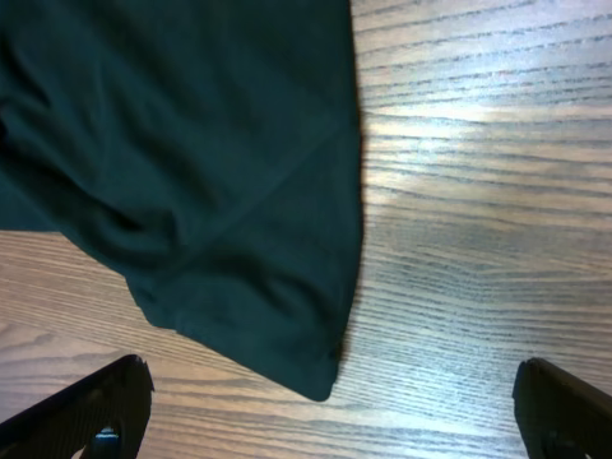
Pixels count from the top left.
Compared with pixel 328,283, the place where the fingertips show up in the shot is lower.
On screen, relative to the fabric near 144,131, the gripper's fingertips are lower.
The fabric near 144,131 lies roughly 20 cm from the fingertips.
